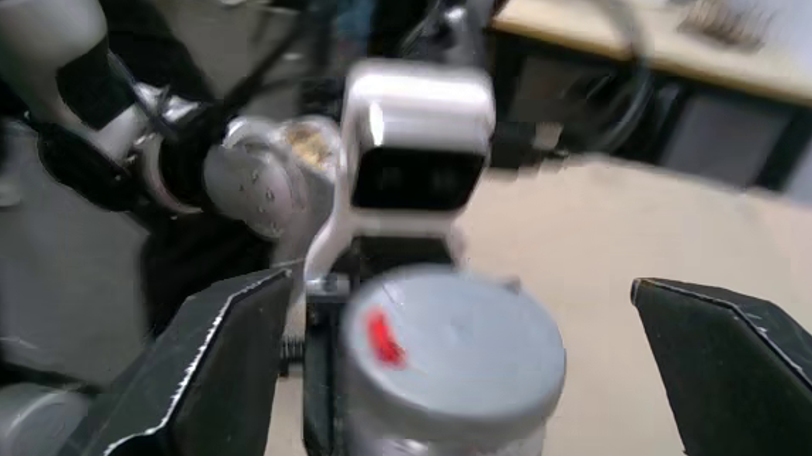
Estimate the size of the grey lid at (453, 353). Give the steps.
Physical span: about 4.6 cm
Opposite edges: (347, 349), (565, 359)
Span in the image = sqrt((565 - 347)^2 + (359 - 349)^2) = 218 px
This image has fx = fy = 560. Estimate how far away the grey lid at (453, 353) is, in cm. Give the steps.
Depth = focal length * physical span / span in the image = 560 * 4.6 / 218 = 11.8 cm
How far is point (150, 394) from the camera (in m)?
0.061
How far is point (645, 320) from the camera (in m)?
0.102
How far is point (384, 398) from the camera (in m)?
0.108
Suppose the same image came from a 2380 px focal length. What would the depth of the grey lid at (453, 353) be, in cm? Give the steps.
Depth = focal length * physical span / span in the image = 2380 * 4.6 / 218 = 50.2 cm
